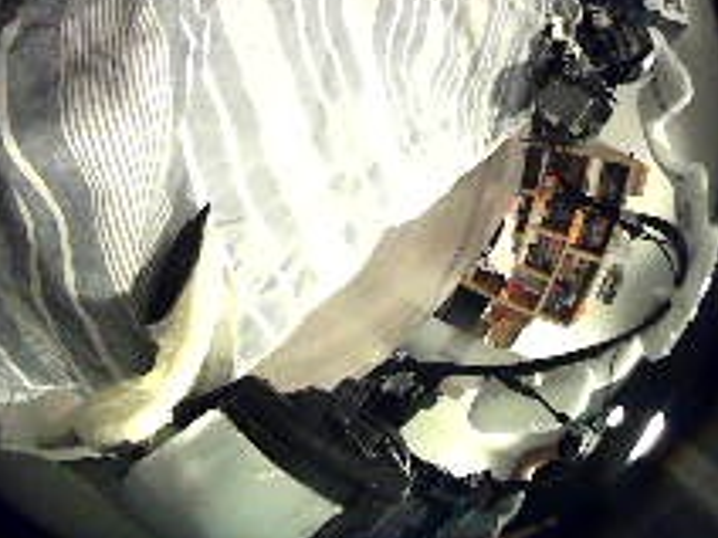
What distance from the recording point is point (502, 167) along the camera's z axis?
46.7cm

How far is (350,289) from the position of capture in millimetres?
208

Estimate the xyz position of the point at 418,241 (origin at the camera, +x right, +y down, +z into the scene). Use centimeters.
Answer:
(5.8, -2.4, 26.4)

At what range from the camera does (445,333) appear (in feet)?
1.779

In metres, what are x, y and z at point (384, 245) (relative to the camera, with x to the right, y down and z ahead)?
(0.020, -0.018, 0.214)

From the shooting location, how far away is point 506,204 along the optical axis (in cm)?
64.7

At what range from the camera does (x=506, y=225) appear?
5.442 feet

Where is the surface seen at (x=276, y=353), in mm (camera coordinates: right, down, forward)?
(-53, 62, 185)

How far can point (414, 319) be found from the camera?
39.0cm

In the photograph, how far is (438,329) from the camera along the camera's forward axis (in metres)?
0.550

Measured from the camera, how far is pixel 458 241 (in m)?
0.386

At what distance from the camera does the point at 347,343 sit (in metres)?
0.260
